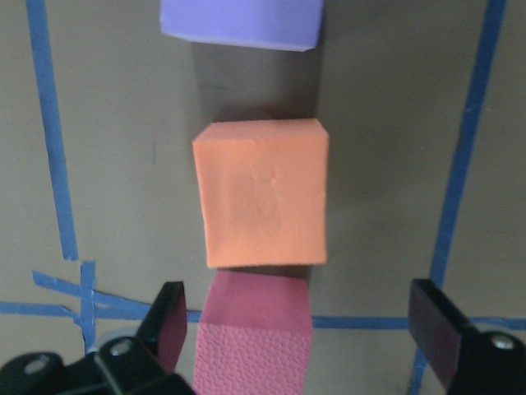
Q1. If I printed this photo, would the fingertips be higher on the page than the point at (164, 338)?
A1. yes

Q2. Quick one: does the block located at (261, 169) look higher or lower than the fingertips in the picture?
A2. higher

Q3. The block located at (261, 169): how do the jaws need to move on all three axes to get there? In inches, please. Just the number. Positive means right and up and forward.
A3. -0.6, +1.8, +1.0

